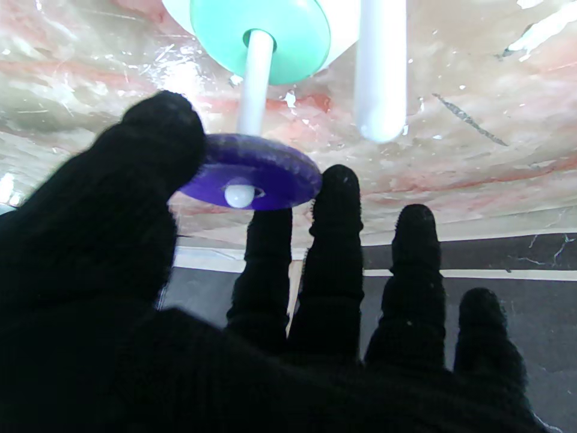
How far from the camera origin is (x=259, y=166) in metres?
0.11

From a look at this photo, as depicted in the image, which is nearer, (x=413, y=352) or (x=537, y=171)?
(x=413, y=352)

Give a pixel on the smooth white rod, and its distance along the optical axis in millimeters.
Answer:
(255, 73), 128 millimeters

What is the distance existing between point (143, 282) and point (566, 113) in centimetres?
29.0

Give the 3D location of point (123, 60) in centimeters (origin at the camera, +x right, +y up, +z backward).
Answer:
(-10.2, 9.6, -20.7)

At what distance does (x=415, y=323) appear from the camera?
0.406ft

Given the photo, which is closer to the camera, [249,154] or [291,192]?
[249,154]

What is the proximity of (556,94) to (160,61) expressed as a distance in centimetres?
25.6

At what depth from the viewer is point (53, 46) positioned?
0.20 meters

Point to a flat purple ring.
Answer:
(260, 171)

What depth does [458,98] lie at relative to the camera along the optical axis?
0.22 metres

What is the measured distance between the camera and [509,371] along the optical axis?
0.11 m

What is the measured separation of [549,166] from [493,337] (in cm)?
27.1

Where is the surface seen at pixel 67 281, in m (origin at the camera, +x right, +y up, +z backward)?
(-0.036, -0.011, -0.057)

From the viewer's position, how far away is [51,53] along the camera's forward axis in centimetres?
20.8

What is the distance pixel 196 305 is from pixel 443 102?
1.00m

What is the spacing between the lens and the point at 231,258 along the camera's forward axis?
102.1 cm

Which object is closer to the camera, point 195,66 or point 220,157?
point 220,157

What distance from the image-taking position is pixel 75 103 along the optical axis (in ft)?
0.86
